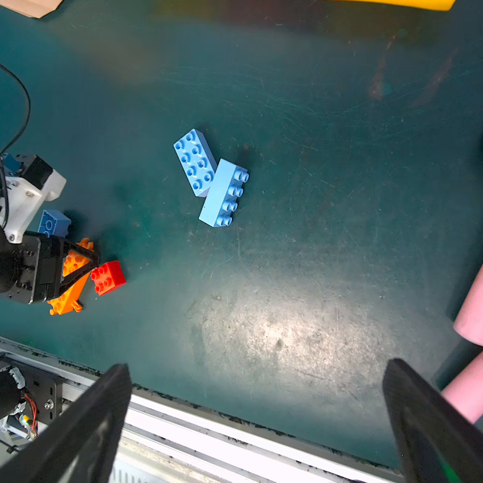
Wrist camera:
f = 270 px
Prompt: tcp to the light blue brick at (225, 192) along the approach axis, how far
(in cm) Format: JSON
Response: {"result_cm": 19.6}

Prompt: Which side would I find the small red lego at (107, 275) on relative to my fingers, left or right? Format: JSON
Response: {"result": "left"}

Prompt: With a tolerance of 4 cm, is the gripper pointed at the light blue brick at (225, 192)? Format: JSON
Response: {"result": true}

